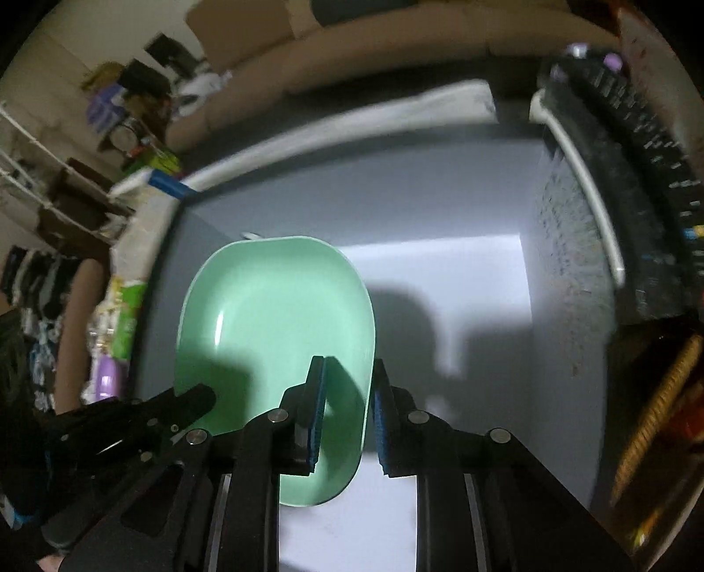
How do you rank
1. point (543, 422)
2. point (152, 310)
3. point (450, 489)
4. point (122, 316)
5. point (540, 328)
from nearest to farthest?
point (450, 489) → point (543, 422) → point (540, 328) → point (152, 310) → point (122, 316)

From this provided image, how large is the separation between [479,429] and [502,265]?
0.125m

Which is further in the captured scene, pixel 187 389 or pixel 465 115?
pixel 465 115

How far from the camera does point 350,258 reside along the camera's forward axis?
24.2 centimetres

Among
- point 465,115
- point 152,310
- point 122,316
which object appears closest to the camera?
point 152,310

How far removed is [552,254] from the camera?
121 millimetres

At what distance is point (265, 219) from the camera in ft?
0.712

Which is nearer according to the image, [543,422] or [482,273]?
[543,422]

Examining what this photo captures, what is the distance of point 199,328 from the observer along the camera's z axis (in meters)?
0.158

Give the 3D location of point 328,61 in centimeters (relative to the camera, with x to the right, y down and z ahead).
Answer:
(-4.6, -64.7, 55.3)

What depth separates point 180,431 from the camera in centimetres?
12.1

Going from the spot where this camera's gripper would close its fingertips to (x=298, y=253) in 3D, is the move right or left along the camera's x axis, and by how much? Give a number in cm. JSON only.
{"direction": "left", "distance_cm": 2.7}

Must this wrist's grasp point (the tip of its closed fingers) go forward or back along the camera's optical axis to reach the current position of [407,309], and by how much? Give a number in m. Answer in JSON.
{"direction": "forward", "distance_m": 0.078}

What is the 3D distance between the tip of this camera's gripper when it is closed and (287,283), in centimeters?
6.1

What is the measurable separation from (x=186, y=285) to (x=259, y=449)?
0.629ft

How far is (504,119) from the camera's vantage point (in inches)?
4.16

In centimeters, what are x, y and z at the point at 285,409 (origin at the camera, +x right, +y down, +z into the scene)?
(-2.1, 4.1, 8.6)

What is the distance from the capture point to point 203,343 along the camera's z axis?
158mm

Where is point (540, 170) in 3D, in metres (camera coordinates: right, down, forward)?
(0.110, -0.069, 0.113)

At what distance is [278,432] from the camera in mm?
74

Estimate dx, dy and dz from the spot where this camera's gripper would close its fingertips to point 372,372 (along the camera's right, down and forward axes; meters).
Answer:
(0.010, -0.004, -0.021)

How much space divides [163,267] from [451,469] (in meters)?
0.230

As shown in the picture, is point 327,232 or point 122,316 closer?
point 327,232

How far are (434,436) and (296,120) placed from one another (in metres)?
0.925

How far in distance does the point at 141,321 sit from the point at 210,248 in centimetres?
9.6

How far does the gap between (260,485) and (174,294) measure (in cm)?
19.7

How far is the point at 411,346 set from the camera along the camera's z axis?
7.76 inches
